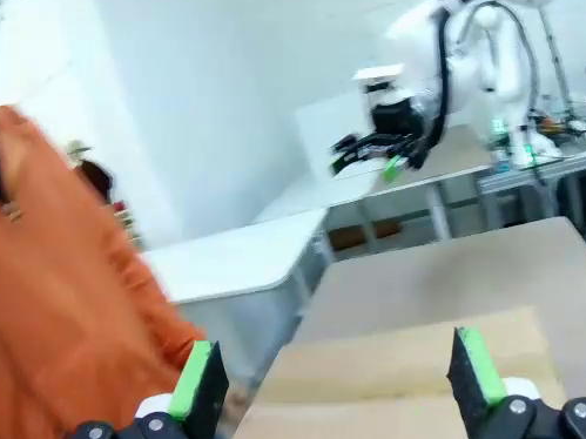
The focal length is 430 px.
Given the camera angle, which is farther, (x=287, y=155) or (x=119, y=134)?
(x=287, y=155)

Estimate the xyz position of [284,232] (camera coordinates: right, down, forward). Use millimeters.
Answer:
(-27, 44, 1394)

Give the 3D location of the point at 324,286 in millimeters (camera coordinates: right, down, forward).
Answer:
(71, 152, 952)

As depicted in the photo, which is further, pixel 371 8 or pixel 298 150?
pixel 298 150

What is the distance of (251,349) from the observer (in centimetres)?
205.3

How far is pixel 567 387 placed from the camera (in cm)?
42.5

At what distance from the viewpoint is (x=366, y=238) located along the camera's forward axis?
2965 mm

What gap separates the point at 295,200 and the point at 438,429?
1.738 meters

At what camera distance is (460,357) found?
0.117 m

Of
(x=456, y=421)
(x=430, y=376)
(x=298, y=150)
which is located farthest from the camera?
(x=298, y=150)

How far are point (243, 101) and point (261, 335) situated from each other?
1.455 meters

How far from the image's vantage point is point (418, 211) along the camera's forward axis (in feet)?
10.098

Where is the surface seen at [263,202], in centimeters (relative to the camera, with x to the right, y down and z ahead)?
(-18.4, -10.6, 266.5)

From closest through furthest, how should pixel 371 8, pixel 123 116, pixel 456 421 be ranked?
pixel 456 421 < pixel 123 116 < pixel 371 8

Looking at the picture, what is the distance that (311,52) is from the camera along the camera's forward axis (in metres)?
2.853

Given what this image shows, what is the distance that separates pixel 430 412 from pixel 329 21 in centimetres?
284.4

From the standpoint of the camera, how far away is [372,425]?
0.380m

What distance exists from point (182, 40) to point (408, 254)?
1.823 metres

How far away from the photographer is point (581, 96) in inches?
87.15

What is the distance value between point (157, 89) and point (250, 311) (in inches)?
45.62

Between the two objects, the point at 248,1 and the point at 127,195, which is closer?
the point at 127,195

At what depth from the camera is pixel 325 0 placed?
105.90 inches

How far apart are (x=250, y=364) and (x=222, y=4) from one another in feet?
7.405
